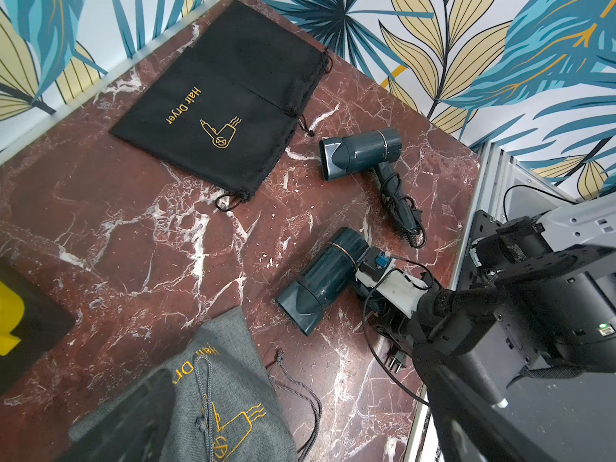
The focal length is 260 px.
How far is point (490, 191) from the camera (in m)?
0.612
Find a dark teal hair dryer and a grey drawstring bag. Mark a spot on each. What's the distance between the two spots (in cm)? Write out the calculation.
Dark teal hair dryer: at (323, 282), depth: about 37.4 cm
Grey drawstring bag: at (220, 401), depth: about 28.8 cm
Offset across the image: about 16.2 cm
Depth offset = 37.4 - 28.8 = 8.6 cm
Total distance = sqrt(offset across the image^2 + depth offset^2) = sqrt(16.2^2 + 8.6^2) = 18.3 cm
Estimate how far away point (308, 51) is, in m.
0.574
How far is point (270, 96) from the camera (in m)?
0.511
